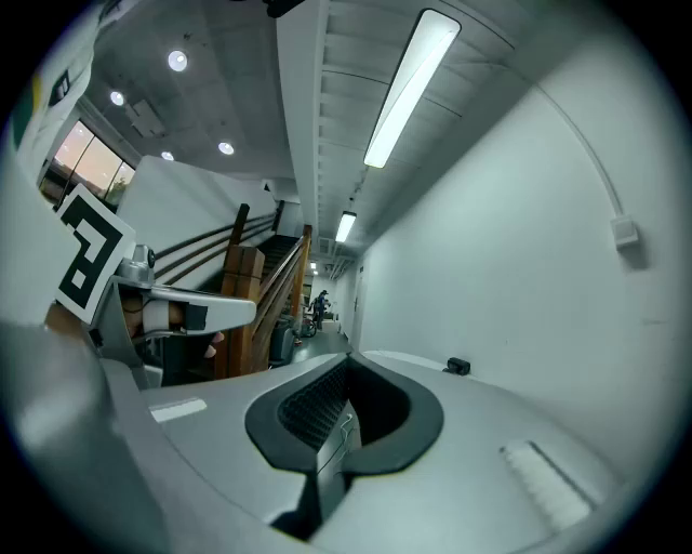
At what distance from the camera does the point at (294, 234) appear? Measure in meters. Leave out the unit. 5.16
Could you figure out which of the point at (338, 278) and the point at (274, 245) is farther away? point at (338, 278)
Please report the distance between the lens and the point at (267, 361). Measure in meters. Leave out the unit. 1.75
At what distance from the camera does the point at (336, 150) appear? Measure in meters. Leave out the unit. 1.51
Camera-wise, the point at (397, 295) or the point at (324, 124), which is closer? point at (324, 124)
Determine the distance from the point at (338, 278) to the point at (294, 234). Measure in meters. Leave out the unit. 2.10
